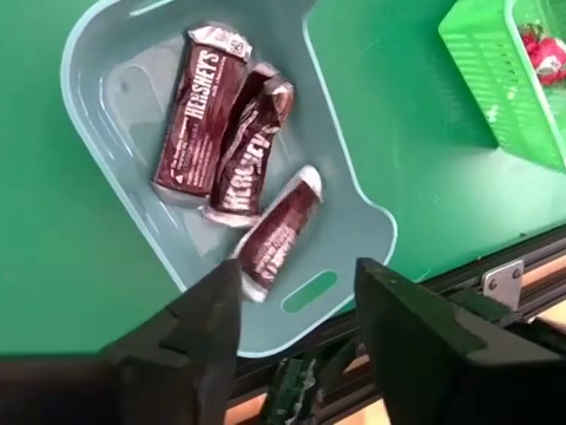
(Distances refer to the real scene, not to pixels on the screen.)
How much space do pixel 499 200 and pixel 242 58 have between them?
0.826ft

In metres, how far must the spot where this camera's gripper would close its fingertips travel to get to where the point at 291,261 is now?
0.115

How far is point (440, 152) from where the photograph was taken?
0.920ft

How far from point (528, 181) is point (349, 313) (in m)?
0.205

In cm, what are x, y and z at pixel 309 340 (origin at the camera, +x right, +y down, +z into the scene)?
(1.7, 8.2, 24.6)

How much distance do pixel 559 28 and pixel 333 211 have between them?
235mm

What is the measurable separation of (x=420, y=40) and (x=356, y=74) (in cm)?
5.4

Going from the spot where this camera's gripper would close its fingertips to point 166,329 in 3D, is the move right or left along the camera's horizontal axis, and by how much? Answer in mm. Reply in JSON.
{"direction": "left", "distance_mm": 24}

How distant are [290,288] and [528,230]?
267mm

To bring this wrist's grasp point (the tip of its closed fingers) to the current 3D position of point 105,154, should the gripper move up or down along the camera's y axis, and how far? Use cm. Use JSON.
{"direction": "up", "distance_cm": 4.3}

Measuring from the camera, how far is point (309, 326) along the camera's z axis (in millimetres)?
186

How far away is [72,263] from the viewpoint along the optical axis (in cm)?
18.0

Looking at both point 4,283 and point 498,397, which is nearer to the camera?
point 498,397

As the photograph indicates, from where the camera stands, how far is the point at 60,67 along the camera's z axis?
0.159m

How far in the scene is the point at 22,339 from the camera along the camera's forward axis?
17.7cm

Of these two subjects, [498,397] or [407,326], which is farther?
[407,326]

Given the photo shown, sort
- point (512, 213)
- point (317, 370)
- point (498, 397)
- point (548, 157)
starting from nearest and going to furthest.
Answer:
1. point (498, 397)
2. point (317, 370)
3. point (548, 157)
4. point (512, 213)

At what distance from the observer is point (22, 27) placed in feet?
0.492

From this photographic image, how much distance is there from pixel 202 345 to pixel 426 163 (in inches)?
9.83

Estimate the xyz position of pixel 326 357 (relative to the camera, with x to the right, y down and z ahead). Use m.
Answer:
(0.027, 0.093, 0.249)

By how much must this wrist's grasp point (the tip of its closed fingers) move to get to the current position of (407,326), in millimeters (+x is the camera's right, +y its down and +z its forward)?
(20, 4, -31)

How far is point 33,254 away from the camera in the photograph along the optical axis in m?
0.171

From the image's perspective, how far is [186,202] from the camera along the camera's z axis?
0.631 ft

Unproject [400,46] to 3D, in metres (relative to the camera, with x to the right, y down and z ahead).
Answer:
(0.073, -0.103, 0.242)

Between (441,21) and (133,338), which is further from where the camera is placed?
(441,21)

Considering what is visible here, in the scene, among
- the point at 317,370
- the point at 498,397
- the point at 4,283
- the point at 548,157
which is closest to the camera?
the point at 498,397

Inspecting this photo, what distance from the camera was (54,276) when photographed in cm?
17.8
